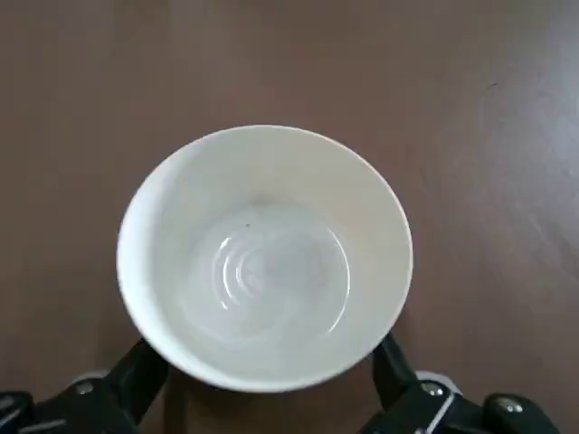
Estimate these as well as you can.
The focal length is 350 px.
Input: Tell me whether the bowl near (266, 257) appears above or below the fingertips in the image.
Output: Above
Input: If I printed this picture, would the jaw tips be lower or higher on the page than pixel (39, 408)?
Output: Higher
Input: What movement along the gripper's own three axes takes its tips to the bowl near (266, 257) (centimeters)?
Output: Left: 0.5 cm, then up: 2.8 cm, then forward: 3.4 cm
